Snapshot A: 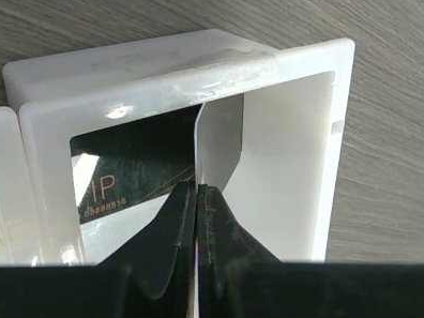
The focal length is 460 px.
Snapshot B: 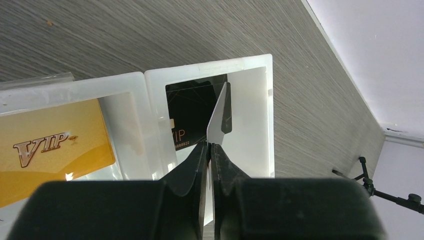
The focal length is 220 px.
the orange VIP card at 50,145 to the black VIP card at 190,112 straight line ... 4.1 in
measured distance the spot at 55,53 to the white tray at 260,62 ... 6.4 in
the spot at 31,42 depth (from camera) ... 5.9 in
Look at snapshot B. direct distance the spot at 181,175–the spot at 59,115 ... 4.0 in
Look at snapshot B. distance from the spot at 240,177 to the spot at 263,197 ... 2.2 in
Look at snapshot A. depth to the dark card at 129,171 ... 7.1 in
